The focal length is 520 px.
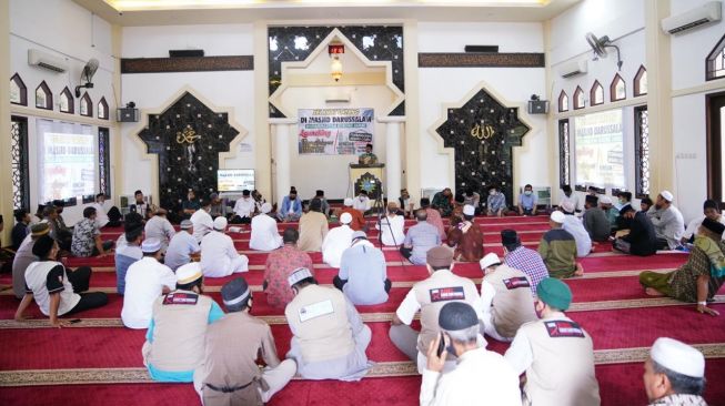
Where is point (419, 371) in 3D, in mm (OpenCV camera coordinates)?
(275, 816, 2529)

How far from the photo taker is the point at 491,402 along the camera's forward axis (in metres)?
1.49

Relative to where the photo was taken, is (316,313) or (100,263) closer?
(316,313)

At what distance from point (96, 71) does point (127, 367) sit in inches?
288

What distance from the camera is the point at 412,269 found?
493 centimetres

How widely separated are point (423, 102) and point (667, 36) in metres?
4.08

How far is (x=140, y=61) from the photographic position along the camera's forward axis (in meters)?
9.41

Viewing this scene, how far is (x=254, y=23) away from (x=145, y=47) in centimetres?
204

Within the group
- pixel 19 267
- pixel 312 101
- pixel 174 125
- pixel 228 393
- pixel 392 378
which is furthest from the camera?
pixel 312 101

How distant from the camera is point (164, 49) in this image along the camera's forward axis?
945 centimetres

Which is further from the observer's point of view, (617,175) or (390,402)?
(617,175)

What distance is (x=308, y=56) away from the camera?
30.7ft

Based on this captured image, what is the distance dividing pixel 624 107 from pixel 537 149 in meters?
2.40

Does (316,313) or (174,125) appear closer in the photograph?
(316,313)

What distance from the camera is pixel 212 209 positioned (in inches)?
330

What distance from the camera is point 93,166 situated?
28.4 feet

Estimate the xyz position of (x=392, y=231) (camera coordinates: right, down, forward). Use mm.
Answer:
(341, 322, 5926)

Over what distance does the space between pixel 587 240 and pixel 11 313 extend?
196 inches

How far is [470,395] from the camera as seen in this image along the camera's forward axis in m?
1.48

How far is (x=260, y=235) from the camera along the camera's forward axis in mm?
6039

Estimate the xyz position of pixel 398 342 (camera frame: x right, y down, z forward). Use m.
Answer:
(0.20, 0.77, 2.88)

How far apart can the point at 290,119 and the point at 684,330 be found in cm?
737

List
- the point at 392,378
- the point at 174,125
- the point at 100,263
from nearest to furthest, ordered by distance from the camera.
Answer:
the point at 392,378 < the point at 100,263 < the point at 174,125
